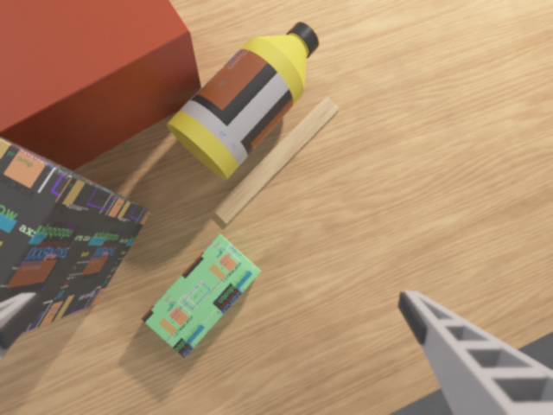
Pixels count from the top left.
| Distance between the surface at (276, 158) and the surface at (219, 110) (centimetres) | 8.6 centimetres |
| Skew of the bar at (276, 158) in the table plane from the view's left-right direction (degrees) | 47 deg |
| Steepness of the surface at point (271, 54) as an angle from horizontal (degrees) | 3 deg |
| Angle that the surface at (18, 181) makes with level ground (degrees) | 0 deg |
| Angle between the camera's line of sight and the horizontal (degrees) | 81 deg |
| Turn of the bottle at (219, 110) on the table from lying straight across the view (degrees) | 50 deg |
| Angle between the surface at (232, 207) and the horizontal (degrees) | 0 deg |
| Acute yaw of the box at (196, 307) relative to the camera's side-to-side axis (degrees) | 48 deg |
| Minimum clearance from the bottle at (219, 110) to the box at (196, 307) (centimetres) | 4.9 centimetres |
